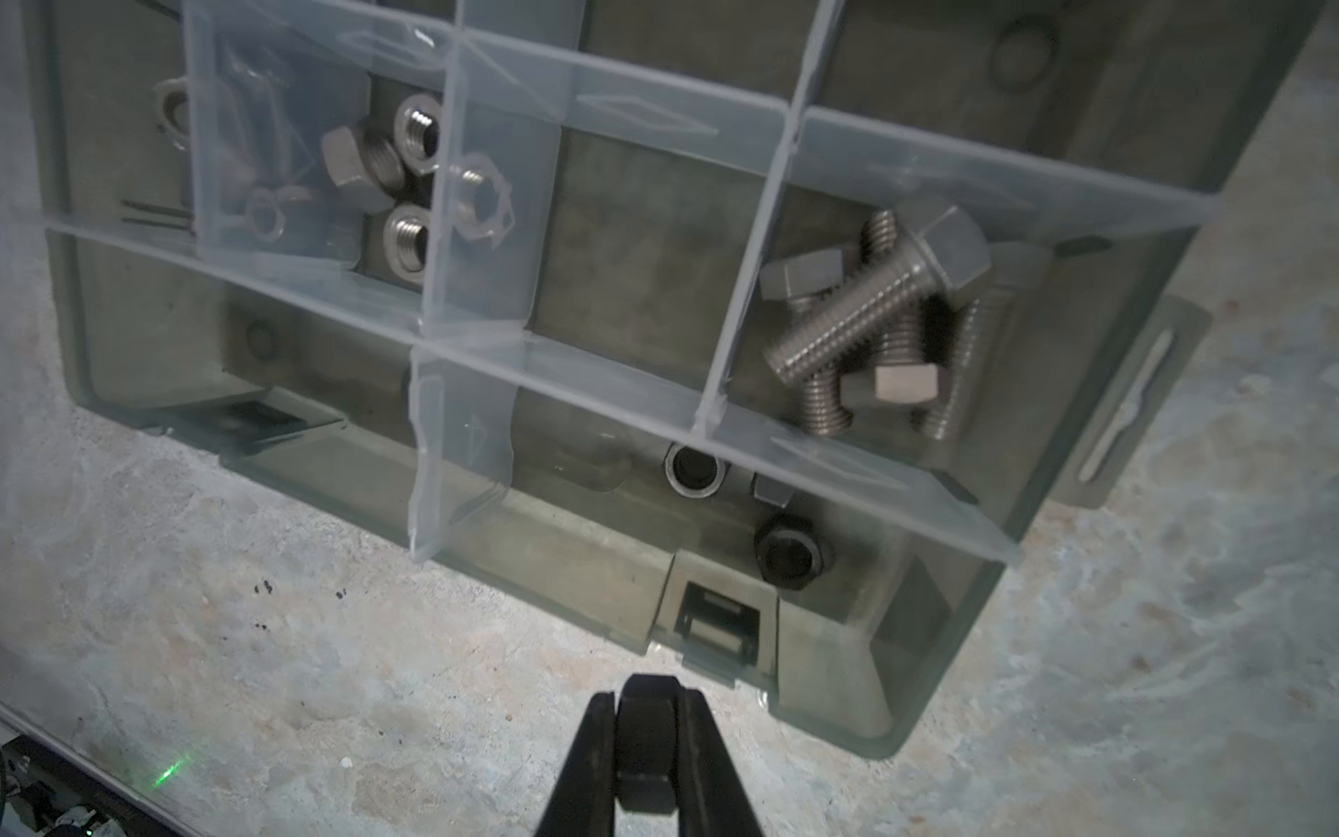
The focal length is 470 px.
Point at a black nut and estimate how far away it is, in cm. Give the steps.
Location: (792, 553)
Endpoints: (760, 571), (814, 533)
Apparent size = √((814 - 760)² + (571 - 533)²) = 66 px
Physical size ≈ 2.2 cm
Distance = focal length × physical size / apparent size = 470 × 2.2 / 66 = 15.7 cm
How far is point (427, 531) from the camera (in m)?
0.139
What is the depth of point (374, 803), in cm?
26.6
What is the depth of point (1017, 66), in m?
0.121
